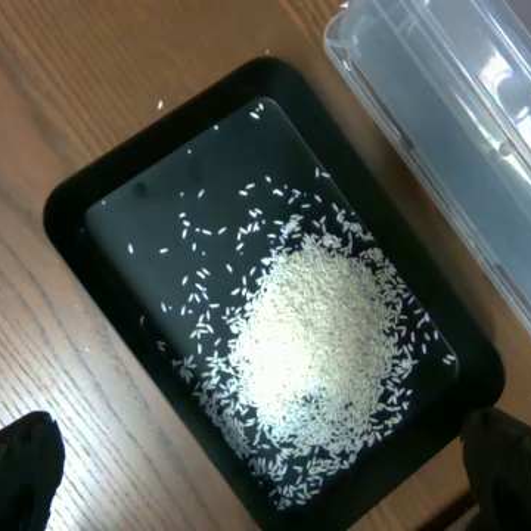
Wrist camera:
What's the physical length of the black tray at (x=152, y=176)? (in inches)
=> 11.6 in end to end.
